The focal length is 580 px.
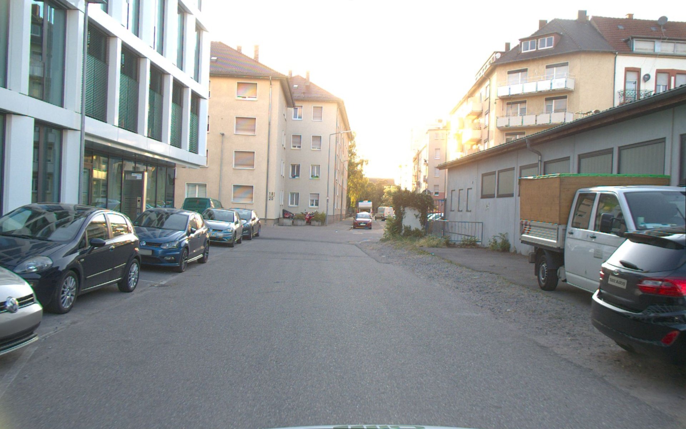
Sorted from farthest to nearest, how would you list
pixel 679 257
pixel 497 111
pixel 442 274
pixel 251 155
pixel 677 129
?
pixel 497 111, pixel 251 155, pixel 442 274, pixel 677 129, pixel 679 257

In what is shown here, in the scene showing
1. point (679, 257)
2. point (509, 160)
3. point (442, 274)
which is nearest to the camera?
point (679, 257)

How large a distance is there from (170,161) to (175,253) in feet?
44.3

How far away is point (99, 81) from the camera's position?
19213mm

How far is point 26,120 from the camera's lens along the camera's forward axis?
583 inches

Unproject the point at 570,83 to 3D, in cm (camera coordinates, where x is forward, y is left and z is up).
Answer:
(5029, -1936, 1061)

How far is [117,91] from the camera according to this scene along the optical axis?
1994 centimetres

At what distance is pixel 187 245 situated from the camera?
14.3 meters

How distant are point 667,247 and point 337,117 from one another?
6600 cm

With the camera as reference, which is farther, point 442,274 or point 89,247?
point 442,274

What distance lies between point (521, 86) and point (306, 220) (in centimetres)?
2295

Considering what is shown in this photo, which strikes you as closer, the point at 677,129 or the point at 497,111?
the point at 677,129

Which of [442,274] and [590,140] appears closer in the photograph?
[442,274]

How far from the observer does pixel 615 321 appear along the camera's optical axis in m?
5.93

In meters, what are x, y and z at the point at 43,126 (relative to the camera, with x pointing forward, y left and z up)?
(16.15, 8.54, 2.24)

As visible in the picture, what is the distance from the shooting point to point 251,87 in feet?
161

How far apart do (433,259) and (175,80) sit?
1491cm

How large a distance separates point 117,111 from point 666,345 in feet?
62.2

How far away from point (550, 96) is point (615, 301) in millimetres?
49499

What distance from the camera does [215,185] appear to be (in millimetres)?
48579

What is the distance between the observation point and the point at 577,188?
10347 millimetres

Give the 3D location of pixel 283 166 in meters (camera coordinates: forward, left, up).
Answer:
(59.66, 6.71, 4.42)

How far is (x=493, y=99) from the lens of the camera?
186 ft
